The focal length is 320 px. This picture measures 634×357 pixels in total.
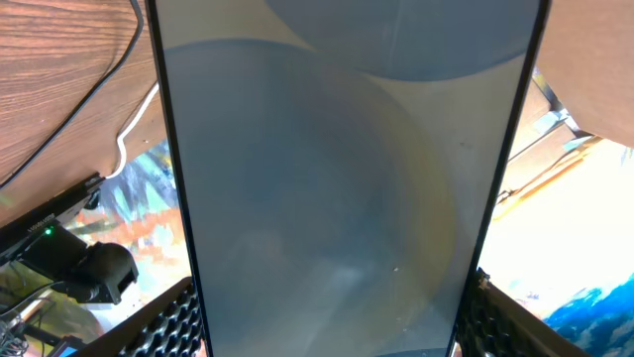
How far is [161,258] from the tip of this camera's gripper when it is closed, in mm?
1301

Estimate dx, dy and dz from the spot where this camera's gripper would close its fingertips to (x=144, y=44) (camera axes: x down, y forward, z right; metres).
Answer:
(-0.193, 0.281, -0.204)

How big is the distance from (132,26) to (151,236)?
1026 mm

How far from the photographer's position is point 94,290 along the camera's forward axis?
45.1 cm

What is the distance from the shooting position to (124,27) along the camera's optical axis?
0.32 metres

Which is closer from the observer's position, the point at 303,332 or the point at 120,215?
the point at 303,332

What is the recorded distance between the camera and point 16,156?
33.0 centimetres

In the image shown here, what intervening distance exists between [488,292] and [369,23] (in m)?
0.07

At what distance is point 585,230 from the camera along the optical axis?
101.0 centimetres

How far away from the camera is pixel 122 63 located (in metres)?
0.36

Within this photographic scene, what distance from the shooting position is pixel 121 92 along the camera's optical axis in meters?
0.42

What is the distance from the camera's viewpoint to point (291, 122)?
68mm

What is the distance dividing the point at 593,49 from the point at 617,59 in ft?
0.14

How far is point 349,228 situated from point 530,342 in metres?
0.04

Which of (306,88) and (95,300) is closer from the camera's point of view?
(306,88)

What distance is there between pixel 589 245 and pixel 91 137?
1359mm

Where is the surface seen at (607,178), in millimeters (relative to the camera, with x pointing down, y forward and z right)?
(0, 930, 847)

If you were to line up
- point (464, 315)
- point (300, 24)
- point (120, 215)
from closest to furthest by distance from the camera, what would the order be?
point (300, 24) → point (464, 315) → point (120, 215)

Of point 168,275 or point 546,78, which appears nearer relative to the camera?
point 546,78

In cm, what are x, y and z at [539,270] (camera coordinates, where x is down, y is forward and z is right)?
(31.0, 108.4, 75.3)

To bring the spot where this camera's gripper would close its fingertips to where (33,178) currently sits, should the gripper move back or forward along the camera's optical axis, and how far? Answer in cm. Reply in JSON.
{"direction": "forward", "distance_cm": 30.3}

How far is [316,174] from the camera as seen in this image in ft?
0.24

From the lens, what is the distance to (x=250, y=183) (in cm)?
7.3

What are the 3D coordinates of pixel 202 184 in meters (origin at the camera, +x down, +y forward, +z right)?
(0.001, 0.073, -0.026)

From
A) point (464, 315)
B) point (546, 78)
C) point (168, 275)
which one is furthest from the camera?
point (168, 275)

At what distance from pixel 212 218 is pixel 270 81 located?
0.04 meters

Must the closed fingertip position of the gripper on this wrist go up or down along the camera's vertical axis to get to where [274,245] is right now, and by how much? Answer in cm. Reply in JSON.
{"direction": "up", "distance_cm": 1.7}
